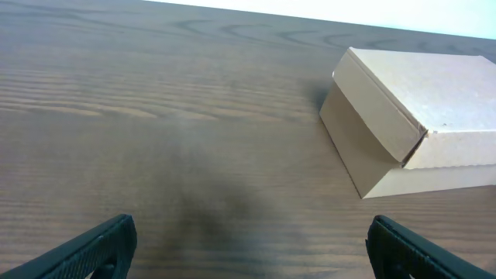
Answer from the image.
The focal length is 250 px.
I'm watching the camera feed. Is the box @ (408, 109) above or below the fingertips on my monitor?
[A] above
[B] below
A
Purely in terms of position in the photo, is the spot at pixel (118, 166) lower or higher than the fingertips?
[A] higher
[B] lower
A
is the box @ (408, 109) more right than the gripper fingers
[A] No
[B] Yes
B
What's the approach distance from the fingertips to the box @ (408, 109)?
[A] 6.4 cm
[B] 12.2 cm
B
